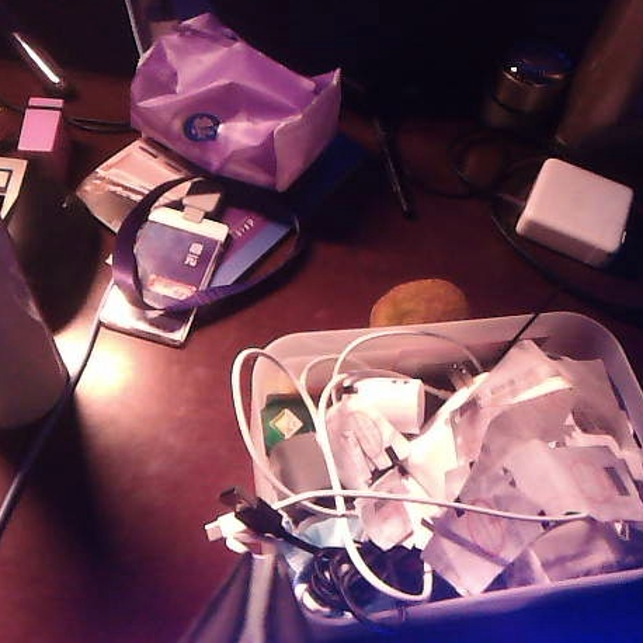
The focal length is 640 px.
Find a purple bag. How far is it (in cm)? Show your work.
Position in the image: (244, 117)
Endpoints: (141, 62), (326, 143)
Apparent span = √((326 − 141)² + (143 − 62)²) = 202 px
Actual span ≈ 14.8 cm
Distance = focal length × actual span ÷ apparent span = 640 × 14.8 ÷ 202 = 46.9 cm
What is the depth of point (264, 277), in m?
0.471
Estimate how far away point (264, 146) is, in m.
0.458
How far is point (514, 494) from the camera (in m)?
0.328
